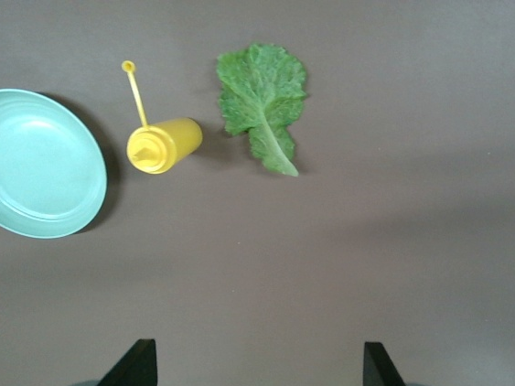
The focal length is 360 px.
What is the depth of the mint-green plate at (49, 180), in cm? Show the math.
Physical size ≈ 19.1 cm
Opposite edges: (49, 98), (49, 238)
Size in pixels = 238 - 98 = 140 px
Depth = focal length · physical size / size in pixels = 360 · 19.1 / 140 = 49.1 cm
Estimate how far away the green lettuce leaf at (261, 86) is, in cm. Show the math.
Physical size ≈ 14.2 cm
Opposite edges: (261, 44), (261, 159)
Size in pixels = 159 - 44 = 115 px
Depth = focal length · physical size / size in pixels = 360 · 14.2 / 115 = 44.5 cm
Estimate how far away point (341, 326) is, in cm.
58.5
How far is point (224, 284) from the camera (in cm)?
55.6
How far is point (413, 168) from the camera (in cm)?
49.9
